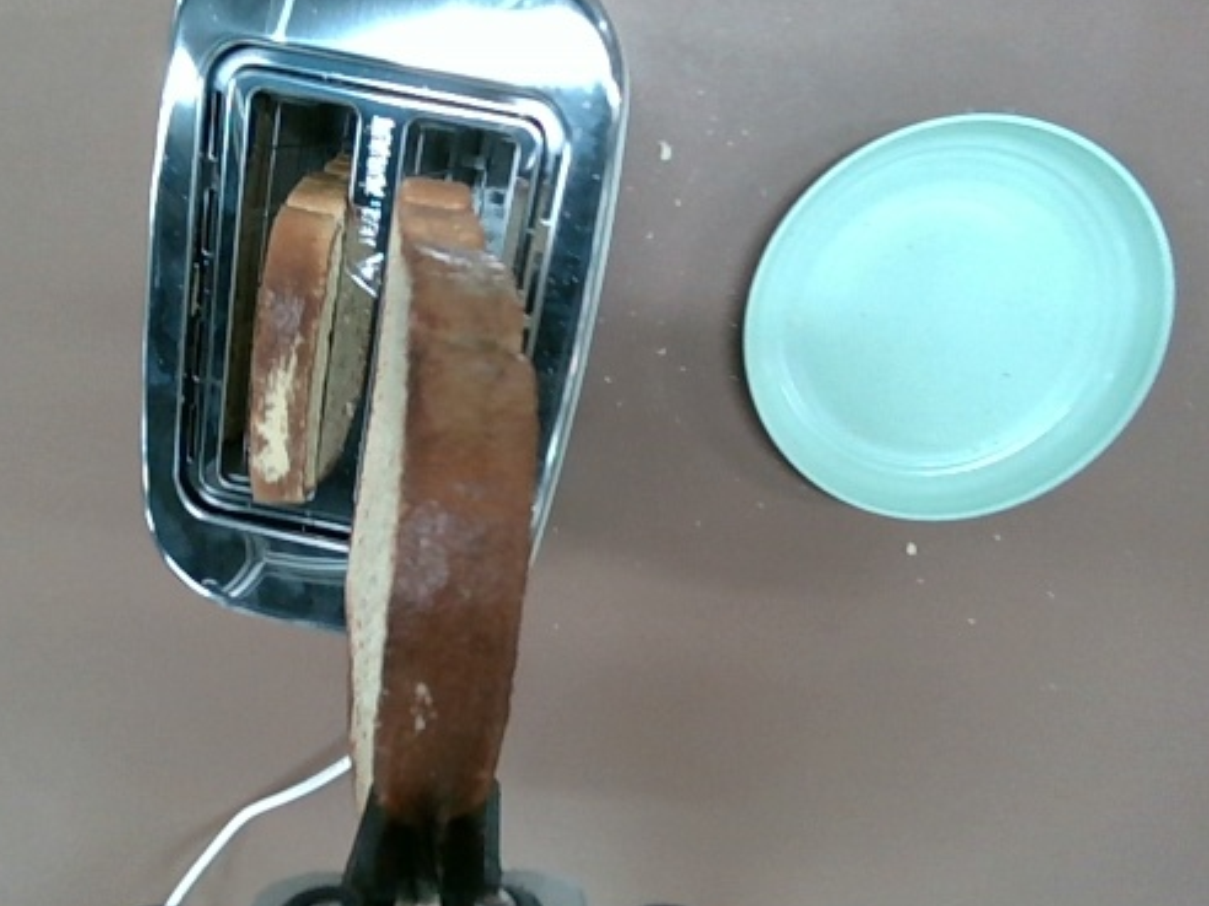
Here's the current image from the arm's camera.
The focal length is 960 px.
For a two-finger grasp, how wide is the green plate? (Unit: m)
0.197
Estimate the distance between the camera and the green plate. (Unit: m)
0.472
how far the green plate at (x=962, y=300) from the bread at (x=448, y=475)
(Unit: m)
0.429
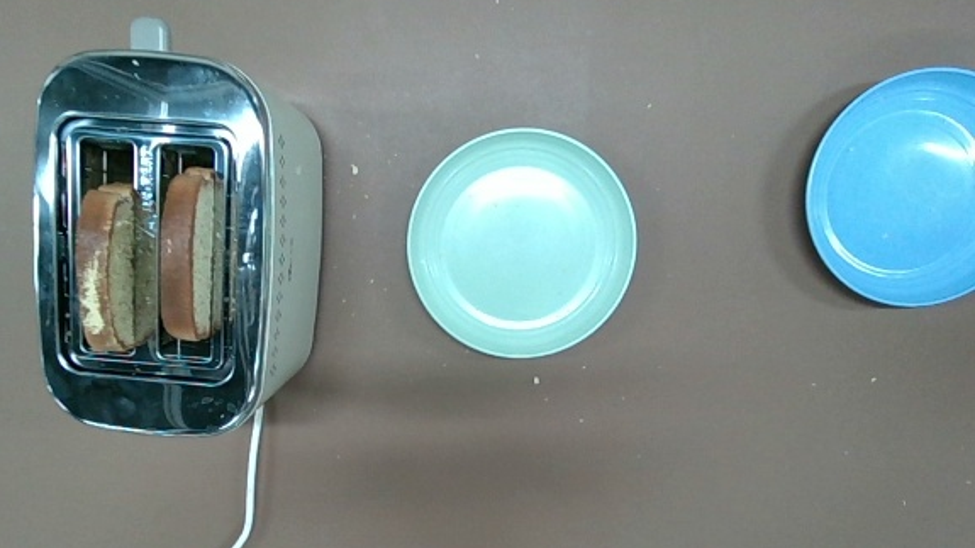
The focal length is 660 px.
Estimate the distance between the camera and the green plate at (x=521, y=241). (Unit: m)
0.589
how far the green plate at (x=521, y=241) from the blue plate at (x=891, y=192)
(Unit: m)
0.323
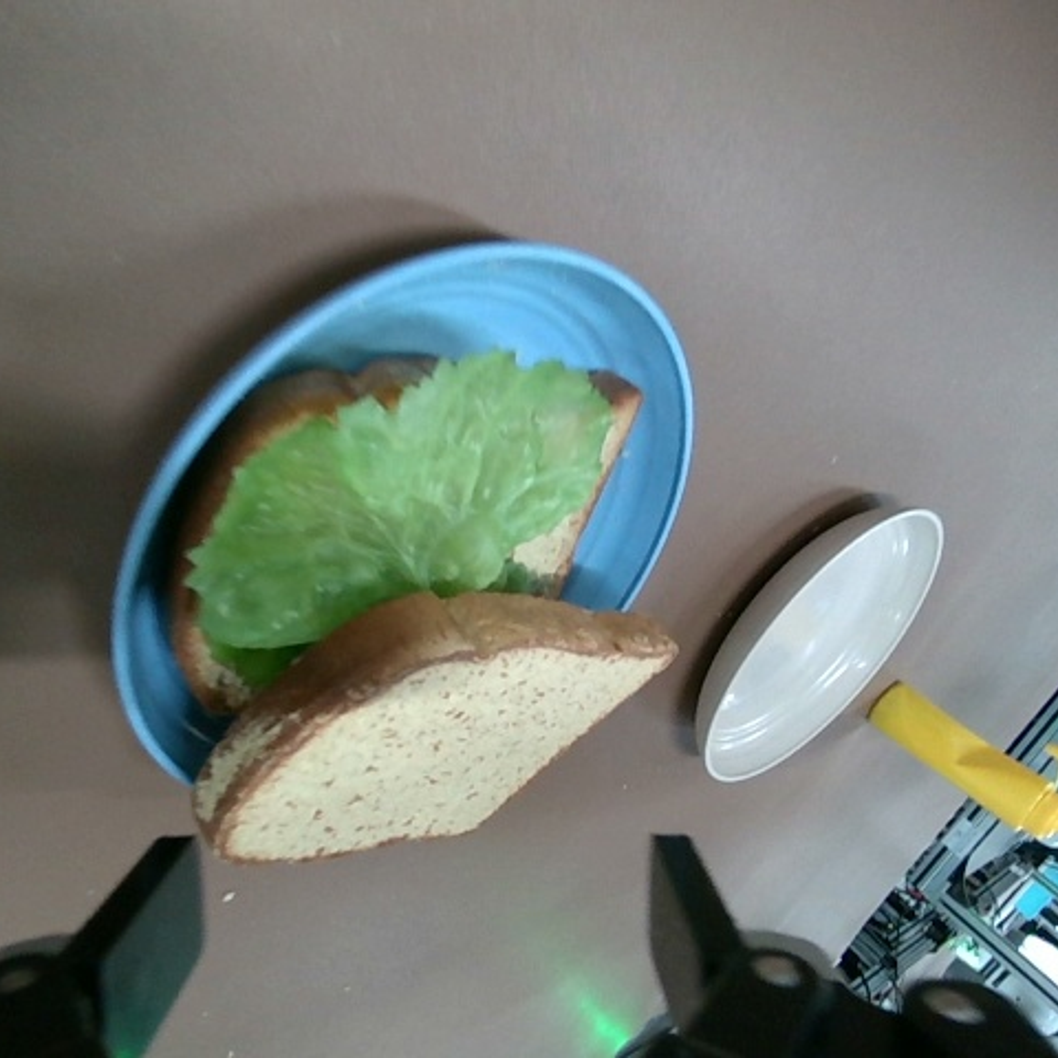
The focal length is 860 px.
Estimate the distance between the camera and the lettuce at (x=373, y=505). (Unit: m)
0.204
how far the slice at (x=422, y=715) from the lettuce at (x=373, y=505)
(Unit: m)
0.058
